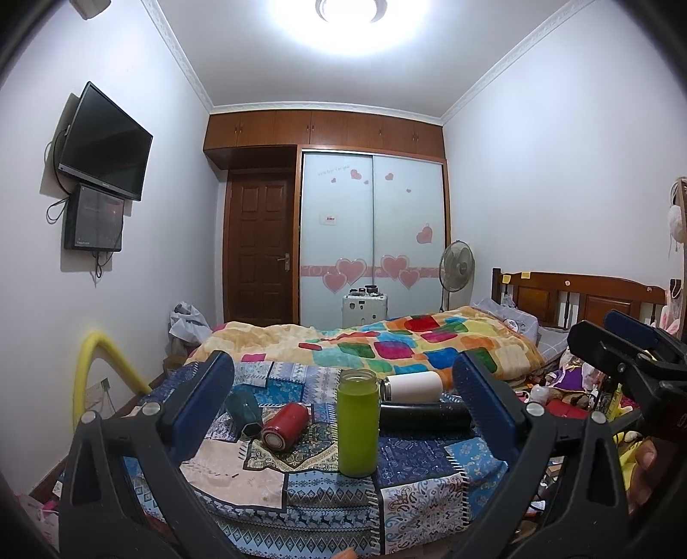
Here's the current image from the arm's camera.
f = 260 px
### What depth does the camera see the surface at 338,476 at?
32.9 centimeters

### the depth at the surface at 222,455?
34.9 centimeters

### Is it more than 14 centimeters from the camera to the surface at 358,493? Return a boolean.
True

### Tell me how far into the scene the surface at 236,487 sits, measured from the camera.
27.1 centimeters

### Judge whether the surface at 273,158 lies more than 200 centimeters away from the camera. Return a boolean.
True

